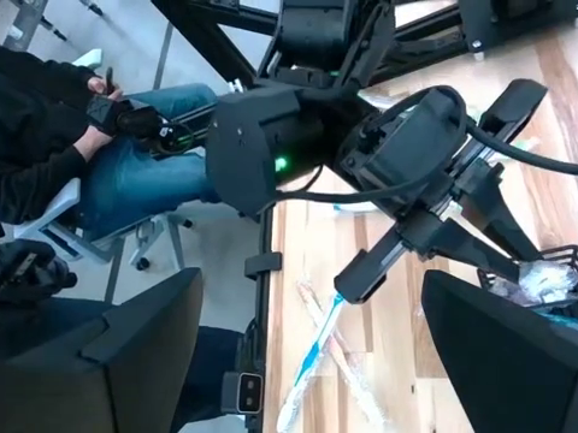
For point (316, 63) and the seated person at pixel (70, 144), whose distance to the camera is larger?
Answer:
seated person at pixel (70, 144)
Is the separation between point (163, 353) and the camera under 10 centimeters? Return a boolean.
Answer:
true
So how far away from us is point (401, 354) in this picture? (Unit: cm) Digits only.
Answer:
42.3
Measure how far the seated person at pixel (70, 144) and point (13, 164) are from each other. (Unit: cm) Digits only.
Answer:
16.1
